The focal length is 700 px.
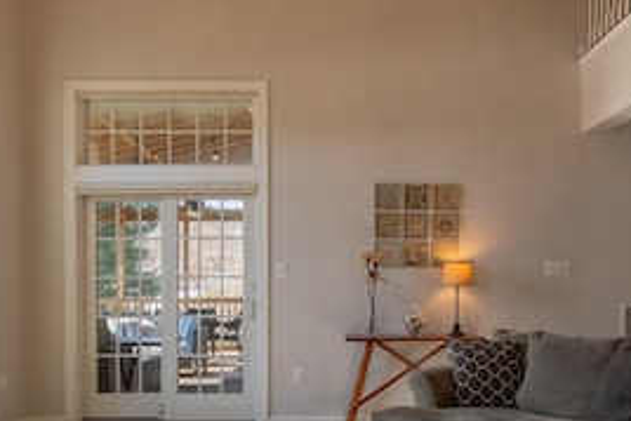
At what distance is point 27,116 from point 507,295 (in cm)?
401

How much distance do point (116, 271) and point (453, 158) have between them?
9.32ft

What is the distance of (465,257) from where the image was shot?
18.0 ft

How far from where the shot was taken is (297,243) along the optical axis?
5.47m

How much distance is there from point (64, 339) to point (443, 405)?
10.4ft

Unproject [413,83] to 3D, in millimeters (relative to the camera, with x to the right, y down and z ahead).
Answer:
(777, -978, 5637)

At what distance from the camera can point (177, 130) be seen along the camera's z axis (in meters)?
5.71

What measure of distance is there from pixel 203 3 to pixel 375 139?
1709 mm

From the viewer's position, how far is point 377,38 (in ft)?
18.6

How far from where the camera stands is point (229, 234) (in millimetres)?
5621

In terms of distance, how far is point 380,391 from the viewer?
5.26 metres

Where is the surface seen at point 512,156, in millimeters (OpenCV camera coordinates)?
(1560, -408, 5572)

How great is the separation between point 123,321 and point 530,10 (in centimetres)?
408

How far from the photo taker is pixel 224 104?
573 centimetres

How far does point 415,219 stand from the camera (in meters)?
5.51

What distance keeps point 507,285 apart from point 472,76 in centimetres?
168

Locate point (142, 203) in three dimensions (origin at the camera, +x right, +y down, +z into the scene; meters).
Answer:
(-1.38, -0.04, 5.66)

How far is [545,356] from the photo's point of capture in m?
3.63
